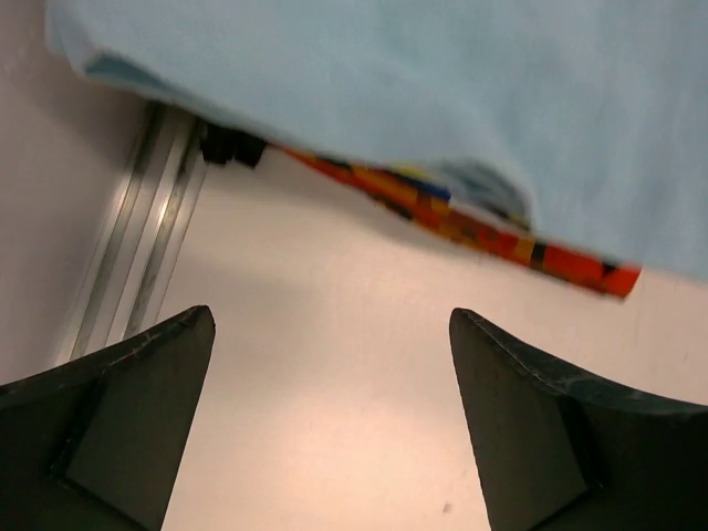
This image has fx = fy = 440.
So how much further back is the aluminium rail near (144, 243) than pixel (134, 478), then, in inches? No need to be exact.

With pixel (134, 478) set to zero depth, the aluminium rail near (144, 243) sits at 8 in.

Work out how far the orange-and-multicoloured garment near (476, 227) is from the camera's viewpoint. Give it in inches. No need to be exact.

The camera is separated from the orange-and-multicoloured garment near (476, 227) by 12 in.

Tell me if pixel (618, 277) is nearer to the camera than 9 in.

No.

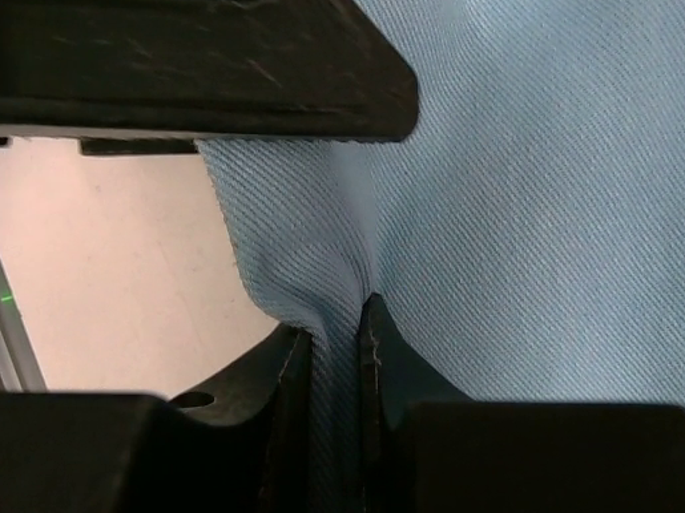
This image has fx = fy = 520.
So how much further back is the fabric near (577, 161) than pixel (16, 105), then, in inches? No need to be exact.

With pixel (16, 105) set to zero depth, the fabric near (577, 161) sits at 3 in.

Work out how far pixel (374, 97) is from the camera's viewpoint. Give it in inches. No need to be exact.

The camera is separated from pixel (374, 97) by 4 in.

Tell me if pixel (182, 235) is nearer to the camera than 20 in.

Yes.

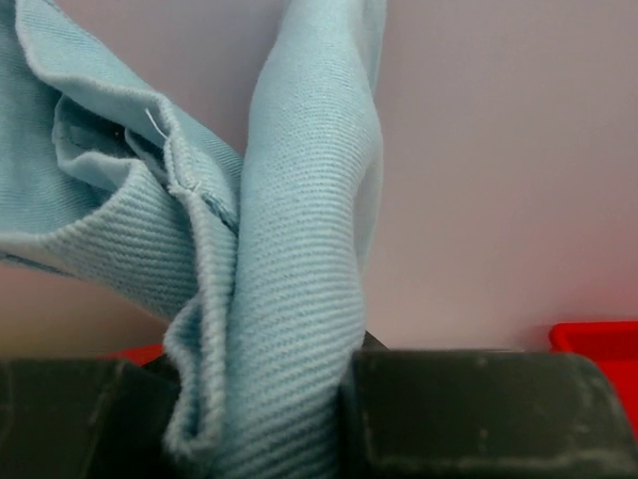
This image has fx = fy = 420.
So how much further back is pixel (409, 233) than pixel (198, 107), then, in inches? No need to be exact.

With pixel (198, 107) set to zero depth, pixel (409, 233) sits at 4 in.

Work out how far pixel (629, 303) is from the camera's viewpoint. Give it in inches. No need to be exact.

The camera is separated from pixel (629, 303) by 21 in.

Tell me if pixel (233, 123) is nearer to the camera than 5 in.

No.

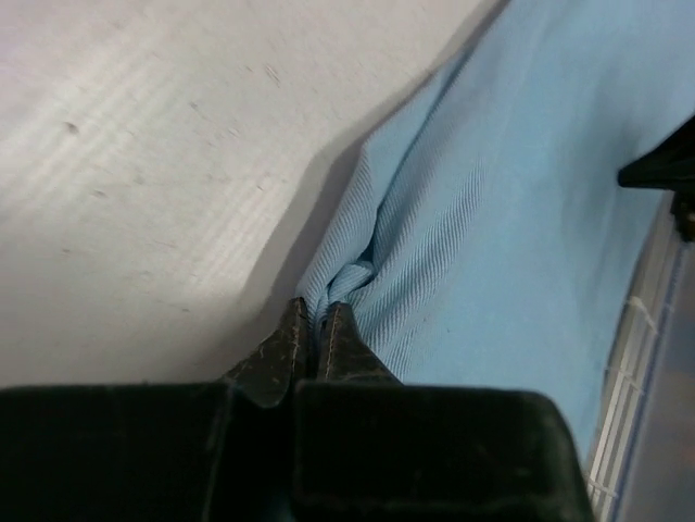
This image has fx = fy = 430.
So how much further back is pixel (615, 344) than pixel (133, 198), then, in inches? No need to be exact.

With pixel (133, 198) set to zero depth, pixel (615, 344) sits at 10 in.

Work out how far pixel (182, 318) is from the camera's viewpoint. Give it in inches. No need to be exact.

The camera is separated from pixel (182, 318) by 5 in.

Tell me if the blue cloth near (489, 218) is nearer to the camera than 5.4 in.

No.

